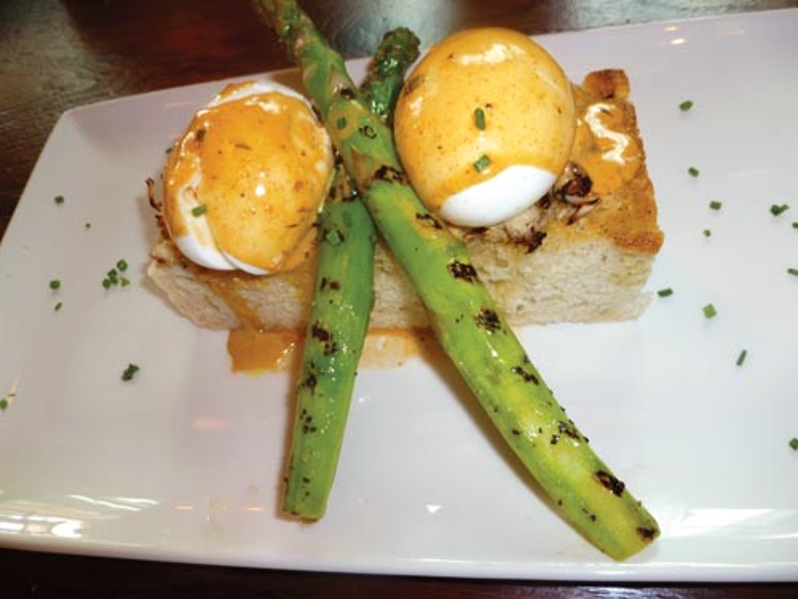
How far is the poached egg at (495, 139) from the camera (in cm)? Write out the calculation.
Endpoints: (481, 28), (481, 227)
Physical size ≈ 5.4 cm
Size in the image = 227 - 28 = 199 px
Focal length ≈ 650 px
Depth = focal length * physical size / size in the image = 650 * 5.4 / 199 = 17.6 cm
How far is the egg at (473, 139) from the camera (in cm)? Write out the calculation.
Endpoints: (484, 28), (484, 227)
Physical size ≈ 5.4 cm
Size in the image = 227 - 28 = 199 px
Depth = focal length * physical size / size in the image = 650 * 5.4 / 199 = 17.6 cm
